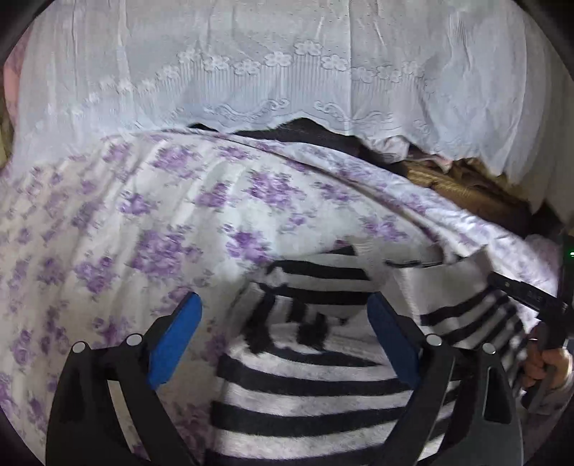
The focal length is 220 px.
<question>In this picture, how far from the camera is point column 278, row 253?
A. 22.1cm
B. 11.1cm</question>
<answer>A</answer>
<question>How much farther away does point column 128, row 242 sit than point column 370, row 381?
A. 5.6cm
B. 10.2cm</question>
<answer>A</answer>
<question>Checking: how far is the striped sweater seen at column 308, row 386 from my camera right now?
A. 6.4cm
B. 12.0cm</question>
<answer>B</answer>
<question>How far are point column 133, row 235 and the striped sweater seen at column 308, row 386 from each other?
A. 9.9cm
B. 2.1cm
C. 21.4cm
D. 4.6cm</question>
<answer>C</answer>
<question>Tell me if point column 133, row 235 is nearer to the camera than 50cm.
A. No
B. Yes</question>
<answer>B</answer>
<question>How much is the distance from point column 278, row 253 to point column 370, row 381?
A. 9.2cm
B. 14.7cm
C. 5.8cm</question>
<answer>B</answer>
